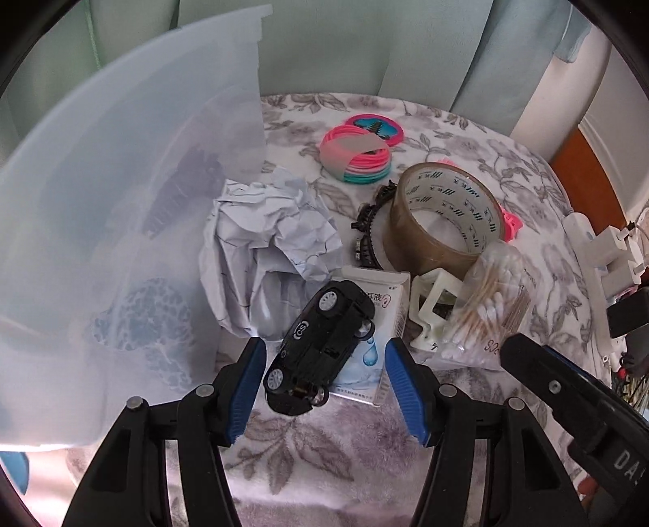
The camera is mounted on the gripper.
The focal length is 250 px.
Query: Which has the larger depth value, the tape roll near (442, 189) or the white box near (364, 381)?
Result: The tape roll.
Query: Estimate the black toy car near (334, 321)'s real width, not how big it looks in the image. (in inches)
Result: 1.2 inches.
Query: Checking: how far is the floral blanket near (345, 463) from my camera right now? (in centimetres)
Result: 12.5 centimetres.
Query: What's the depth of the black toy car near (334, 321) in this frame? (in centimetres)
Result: 11.2 centimetres.
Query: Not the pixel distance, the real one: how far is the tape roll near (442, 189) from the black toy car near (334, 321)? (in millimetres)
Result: 150 millimetres.
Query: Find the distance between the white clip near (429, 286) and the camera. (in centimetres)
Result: 14.7 centimetres.
